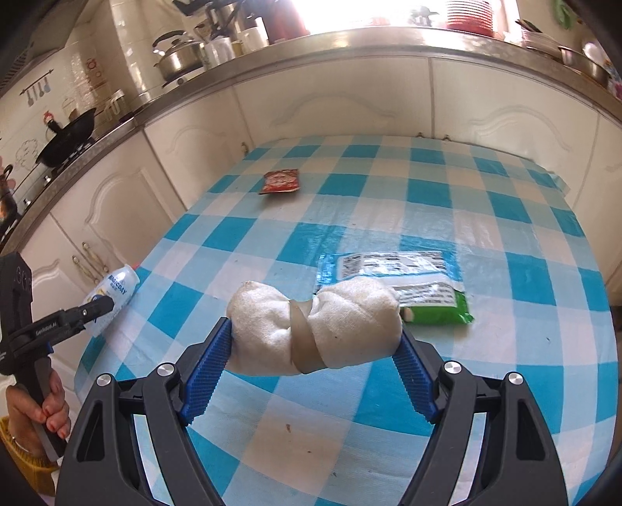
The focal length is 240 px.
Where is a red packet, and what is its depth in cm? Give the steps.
Pixel: (280, 181)
Edge pixels: (263, 183), (299, 179)
Size in the image = sqrt((299 - 263)^2 + (183 - 179)^2) = 36 px
True size: about 4.9 cm
Distance from the camera = focal length * true size / size in the image = 240 * 4.9 / 36 = 32.7 cm
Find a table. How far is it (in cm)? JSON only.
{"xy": [389, 408], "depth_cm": 12.3}
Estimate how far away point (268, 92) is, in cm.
40.6
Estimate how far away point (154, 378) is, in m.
0.060
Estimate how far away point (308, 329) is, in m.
0.099
